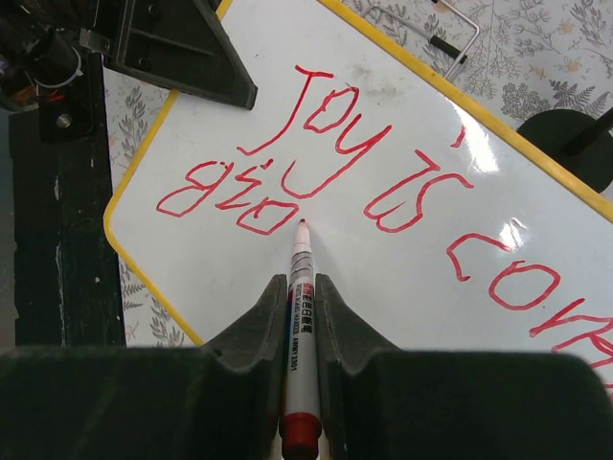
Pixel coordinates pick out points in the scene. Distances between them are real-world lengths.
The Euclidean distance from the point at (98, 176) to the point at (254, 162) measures 33.6 centimeters.
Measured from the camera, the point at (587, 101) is 45.6 centimeters away.
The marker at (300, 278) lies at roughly 14.4 centimeters from the camera.
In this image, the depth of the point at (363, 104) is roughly 19.1 centimeters.
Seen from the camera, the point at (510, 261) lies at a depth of 17.0 centimeters.
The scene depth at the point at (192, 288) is 24.1 centimeters.
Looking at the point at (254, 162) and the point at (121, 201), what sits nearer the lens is the point at (254, 162).
